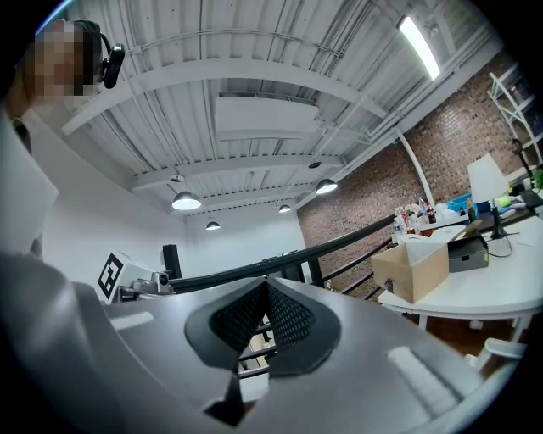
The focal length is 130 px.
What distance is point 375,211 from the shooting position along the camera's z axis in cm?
285.1

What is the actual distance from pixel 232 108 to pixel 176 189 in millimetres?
3042

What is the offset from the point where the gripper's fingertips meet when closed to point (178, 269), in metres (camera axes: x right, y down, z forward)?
(-1.271, 0.753, 1.419)

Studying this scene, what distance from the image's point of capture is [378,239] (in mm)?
2806

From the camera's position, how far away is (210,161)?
8.393 feet

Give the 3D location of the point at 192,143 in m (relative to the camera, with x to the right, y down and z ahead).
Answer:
(-1.388, -1.279, 1.972)

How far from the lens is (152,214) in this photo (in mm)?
2846

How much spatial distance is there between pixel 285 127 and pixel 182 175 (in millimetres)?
1916

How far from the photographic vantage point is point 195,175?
2.434 m

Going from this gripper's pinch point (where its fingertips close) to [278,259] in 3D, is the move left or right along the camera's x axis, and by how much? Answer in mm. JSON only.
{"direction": "right", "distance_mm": 69}

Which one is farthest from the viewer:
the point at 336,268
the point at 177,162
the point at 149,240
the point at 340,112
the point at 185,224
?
the point at 185,224

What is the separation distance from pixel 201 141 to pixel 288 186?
3.624 metres

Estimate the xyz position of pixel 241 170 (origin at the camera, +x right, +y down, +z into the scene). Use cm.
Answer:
(-60.3, -96.2, 276.4)

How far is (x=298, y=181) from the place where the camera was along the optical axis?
4.898 metres

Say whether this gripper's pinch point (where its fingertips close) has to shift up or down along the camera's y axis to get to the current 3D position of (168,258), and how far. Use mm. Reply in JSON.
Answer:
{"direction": "down", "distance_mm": 573}

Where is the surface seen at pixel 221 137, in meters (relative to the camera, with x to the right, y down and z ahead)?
(-0.713, -1.148, 1.709)

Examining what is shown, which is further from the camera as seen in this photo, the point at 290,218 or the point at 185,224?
the point at 290,218

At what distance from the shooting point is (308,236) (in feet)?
20.683

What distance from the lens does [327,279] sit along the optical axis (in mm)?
788

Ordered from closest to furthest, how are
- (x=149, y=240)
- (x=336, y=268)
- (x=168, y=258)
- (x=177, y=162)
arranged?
(x=168, y=258) → (x=177, y=162) → (x=149, y=240) → (x=336, y=268)

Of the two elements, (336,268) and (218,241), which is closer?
(336,268)

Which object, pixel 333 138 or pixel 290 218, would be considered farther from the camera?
pixel 290 218

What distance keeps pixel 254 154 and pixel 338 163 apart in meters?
2.562

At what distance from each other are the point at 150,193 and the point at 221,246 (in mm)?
3541

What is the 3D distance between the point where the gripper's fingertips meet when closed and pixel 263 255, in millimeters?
6023

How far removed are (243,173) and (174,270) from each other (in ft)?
9.378

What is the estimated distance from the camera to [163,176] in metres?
2.229
